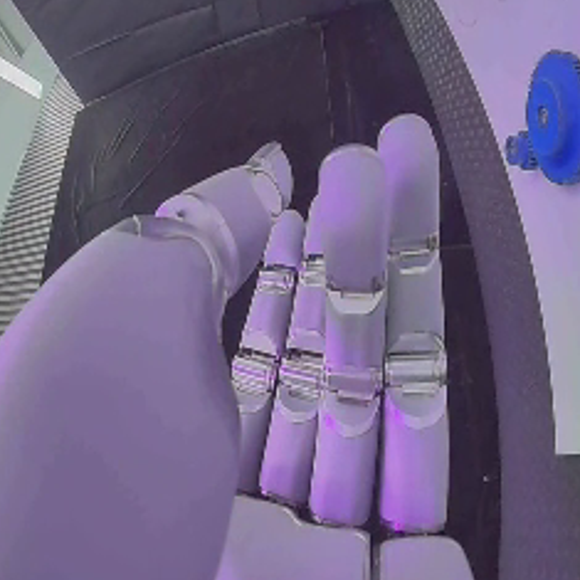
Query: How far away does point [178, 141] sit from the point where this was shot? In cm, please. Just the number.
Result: 95.5
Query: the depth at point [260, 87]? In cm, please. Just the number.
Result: 99.4
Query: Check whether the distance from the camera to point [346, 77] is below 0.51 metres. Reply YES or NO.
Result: NO.
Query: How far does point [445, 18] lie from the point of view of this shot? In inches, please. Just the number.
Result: 11.9
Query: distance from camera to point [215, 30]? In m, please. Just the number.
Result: 1.097
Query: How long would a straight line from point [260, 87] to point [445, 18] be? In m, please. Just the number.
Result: 0.793
